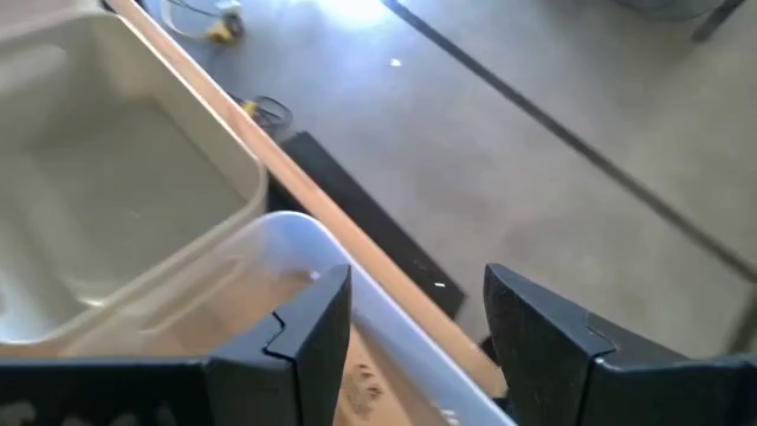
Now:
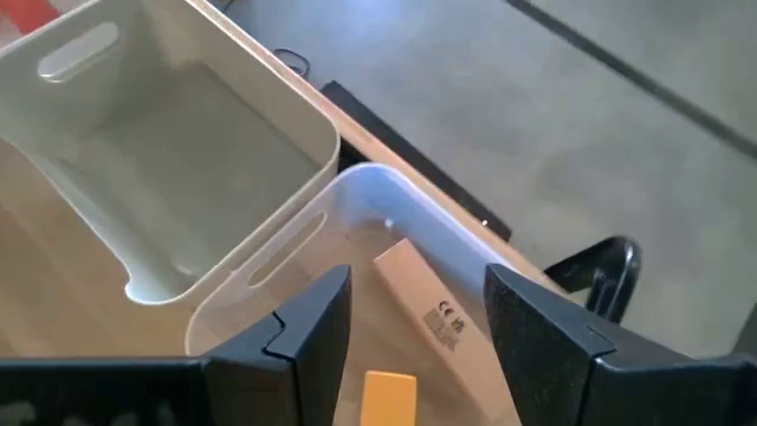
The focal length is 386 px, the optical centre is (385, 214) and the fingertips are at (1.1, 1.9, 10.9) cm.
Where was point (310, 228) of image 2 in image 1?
[222, 272]
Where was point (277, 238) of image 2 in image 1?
[177, 278]
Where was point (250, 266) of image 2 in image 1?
[143, 307]
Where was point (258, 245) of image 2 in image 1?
[155, 285]
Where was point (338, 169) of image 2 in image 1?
[263, 213]
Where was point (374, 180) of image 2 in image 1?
[298, 229]
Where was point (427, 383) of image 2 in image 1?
out of view
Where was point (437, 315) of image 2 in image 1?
[352, 379]
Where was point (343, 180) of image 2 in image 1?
[264, 225]
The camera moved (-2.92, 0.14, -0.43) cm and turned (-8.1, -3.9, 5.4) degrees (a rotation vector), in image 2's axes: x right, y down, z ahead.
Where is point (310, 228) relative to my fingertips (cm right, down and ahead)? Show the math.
In image 1: (222, 272)
Lens distortion: small
Corrected for the turn = (222, 272) rotated by (8.1, 3.9, -5.4) degrees = (257, 230)
Disparity in x = 257 - 310 = -53 px
Pixels from centre = 257 - 385 = -128 px
Depth = (focal length · move right - pixels from centre · move ahead) / disparity = (386 · (-2.92) - (-128) · (-0.43)) / (-53) = (-1127.12 - 55.04) / (-53) = -1182.16 / (-53) = 22.3 cm
Right of the camera = (x - centre x) · depth / focal length = (310 - 385) · 22.3 / 386 = -4.3 cm
Down from the camera = (y - centre y) · depth / focal length = (228 - 214) · 22.3 / 386 = 0.8 cm
Offset = (right, down, depth) - fingertips = (-4.3, 0.8, 22.3) - (1.1, 1.9, 10.9) = (-5.4, -1.1, 11.4) cm
If I closed now, would that point be between the fingertips? no
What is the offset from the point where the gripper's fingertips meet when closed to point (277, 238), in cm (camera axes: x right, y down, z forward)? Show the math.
In image 1: (177, 278)
Lens distortion: small
Corrected for the turn = (177, 278) rotated by (8.1, 3.9, -5.4) degrees = (217, 239)
Disparity in x = 217 - 277 = -60 px
Pixels from centre = 217 - 385 = -168 px
Depth = (focal length · move right - pixels from centre · move ahead) / disparity = (386 · (-2.92) - (-168) · (-0.43)) / (-60) = (-1127.12 - 72.24) / (-60) = -1199.36 / (-60) = 20.0 cm
Right of the camera = (x - centre x) · depth / focal length = (277 - 385) · 20.0 / 386 = -5.6 cm
Down from the camera = (y - centre y) · depth / focal length = (238 - 214) · 20.0 / 386 = 1.2 cm
Offset = (right, down, depth) - fingertips = (-5.6, 1.2, 20.0) - (1.1, 1.9, 10.9) = (-6.7, -0.7, 9.1) cm
If I closed now, would that point be between the fingertips? no
